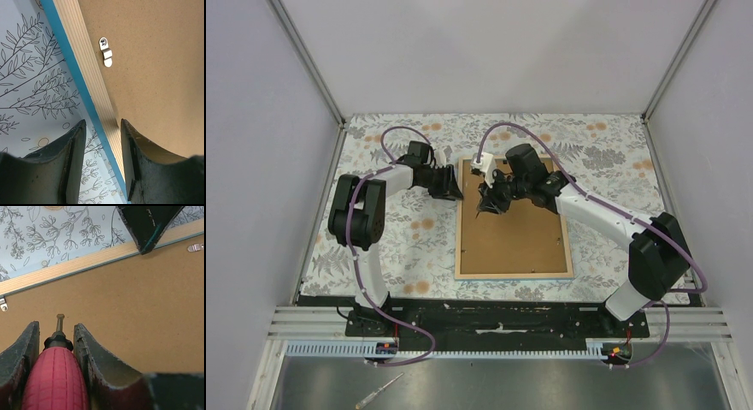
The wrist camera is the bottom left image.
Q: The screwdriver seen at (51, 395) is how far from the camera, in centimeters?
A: 8.4 centimeters
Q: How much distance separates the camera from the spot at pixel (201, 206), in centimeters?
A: 32.6 centimeters
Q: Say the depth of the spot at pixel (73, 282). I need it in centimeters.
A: 29.8 centimeters
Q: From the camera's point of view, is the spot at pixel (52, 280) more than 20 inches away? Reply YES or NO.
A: NO
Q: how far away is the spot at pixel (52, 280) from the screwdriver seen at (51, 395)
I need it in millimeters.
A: 226 millimeters
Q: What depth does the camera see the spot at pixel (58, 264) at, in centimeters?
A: 29.0 centimeters
